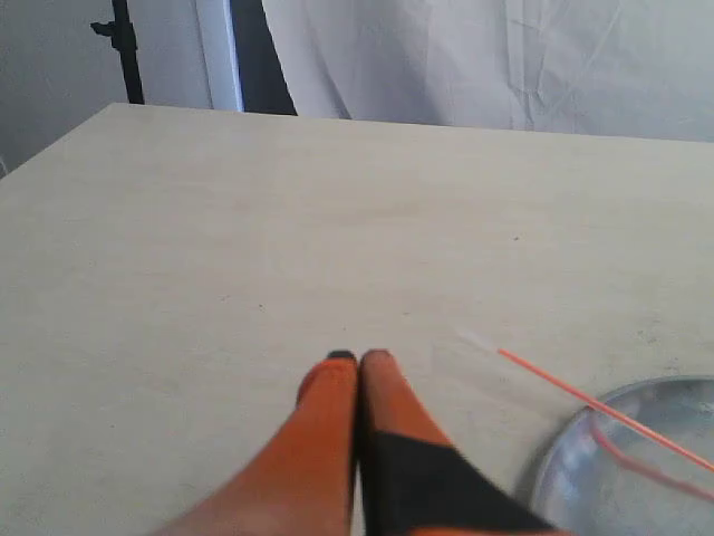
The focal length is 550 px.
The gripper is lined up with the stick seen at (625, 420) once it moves 0.147 m to the right and 0.128 m down.
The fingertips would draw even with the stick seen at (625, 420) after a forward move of 0.152 m.
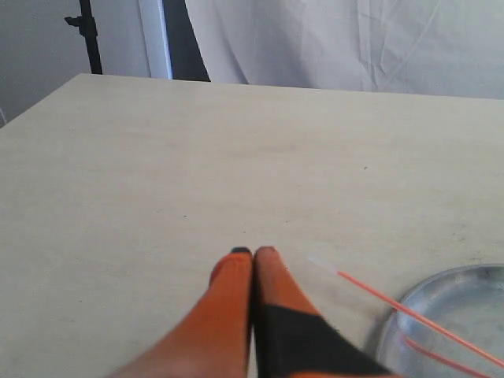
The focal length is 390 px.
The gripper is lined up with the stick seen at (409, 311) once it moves 0.117 m to the right and 0.129 m down.
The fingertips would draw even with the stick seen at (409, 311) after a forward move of 0.137 m.
